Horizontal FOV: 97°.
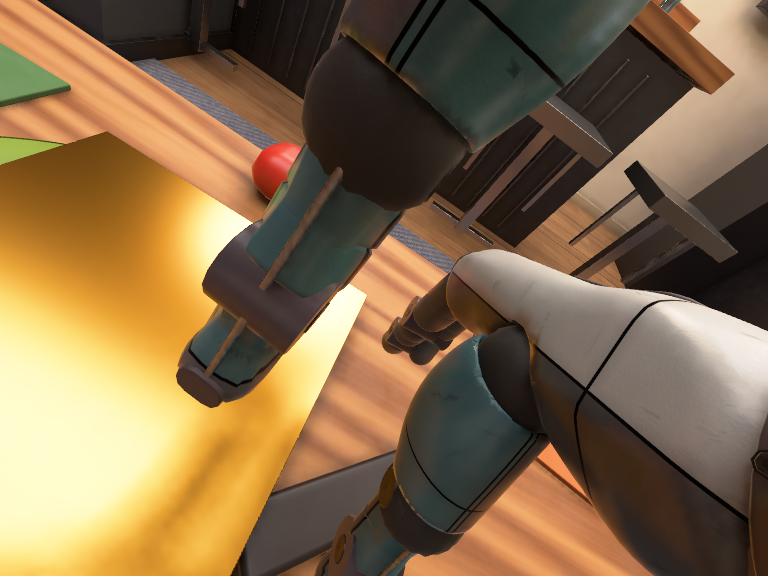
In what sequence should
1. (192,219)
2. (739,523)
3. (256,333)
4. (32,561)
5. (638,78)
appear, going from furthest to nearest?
(638,78) → (192,219) → (32,561) → (256,333) → (739,523)

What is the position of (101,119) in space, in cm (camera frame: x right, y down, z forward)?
(-33.8, -20.2, 40.6)

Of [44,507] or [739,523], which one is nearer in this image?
[739,523]

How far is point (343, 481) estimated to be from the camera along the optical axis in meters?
0.282

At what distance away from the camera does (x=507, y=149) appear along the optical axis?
1.651 metres

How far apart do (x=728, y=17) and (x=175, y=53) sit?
134.45 inches

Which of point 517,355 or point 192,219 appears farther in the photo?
point 192,219

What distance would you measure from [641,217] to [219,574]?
4.020m

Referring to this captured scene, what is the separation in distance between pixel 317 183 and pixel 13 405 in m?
0.280

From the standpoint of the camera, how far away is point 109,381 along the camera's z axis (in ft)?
0.791

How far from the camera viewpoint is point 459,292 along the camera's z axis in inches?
5.36

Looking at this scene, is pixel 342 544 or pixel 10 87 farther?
pixel 10 87

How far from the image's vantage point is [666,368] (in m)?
0.062

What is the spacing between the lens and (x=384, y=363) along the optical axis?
15.63 inches

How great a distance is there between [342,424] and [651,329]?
30.4 cm

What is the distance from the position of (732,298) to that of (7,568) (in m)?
3.116

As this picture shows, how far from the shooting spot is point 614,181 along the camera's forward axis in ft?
10.126

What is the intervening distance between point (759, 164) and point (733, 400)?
3166 mm

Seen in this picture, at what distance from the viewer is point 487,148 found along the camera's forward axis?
167.3cm

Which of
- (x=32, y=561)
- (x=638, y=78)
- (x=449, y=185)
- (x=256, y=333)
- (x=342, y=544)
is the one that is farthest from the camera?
(x=449, y=185)

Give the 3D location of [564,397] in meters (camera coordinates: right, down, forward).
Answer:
(0.039, 0.024, 0.073)

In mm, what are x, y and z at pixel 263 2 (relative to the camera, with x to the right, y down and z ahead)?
(-550, -1304, 1551)

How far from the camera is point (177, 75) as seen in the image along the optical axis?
1.344 m
